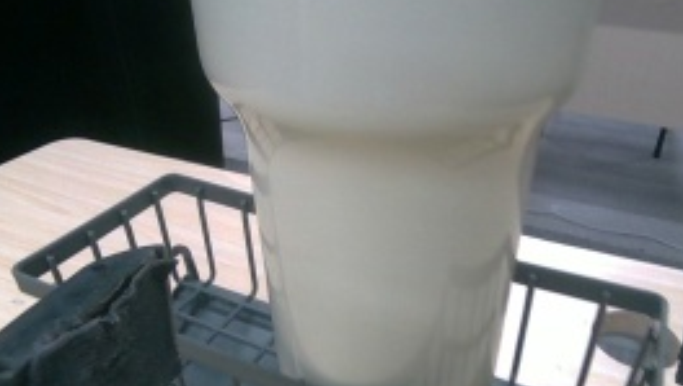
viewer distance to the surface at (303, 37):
4.2 inches
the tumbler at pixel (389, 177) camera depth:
4.9 inches
